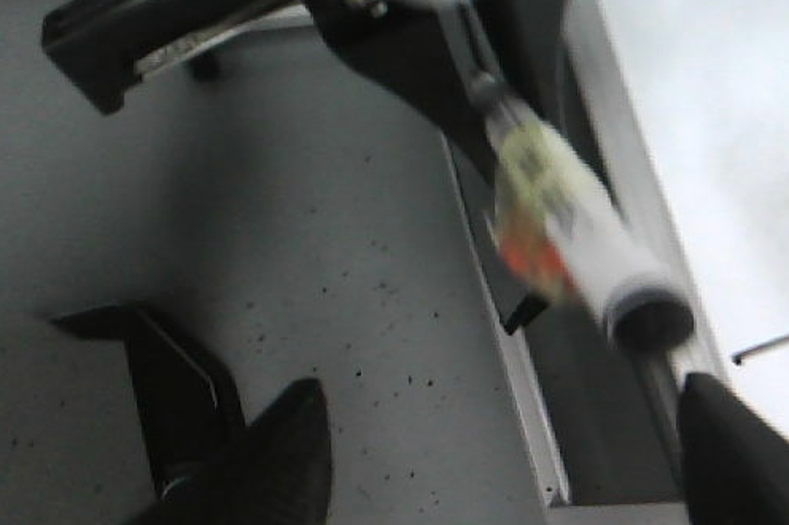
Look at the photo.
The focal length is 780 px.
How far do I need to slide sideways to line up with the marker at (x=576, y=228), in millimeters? Roughly 13 millimeters right for the marker at (x=576, y=228).
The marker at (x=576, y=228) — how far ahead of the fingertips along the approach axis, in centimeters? About 4 centimeters along the axis.
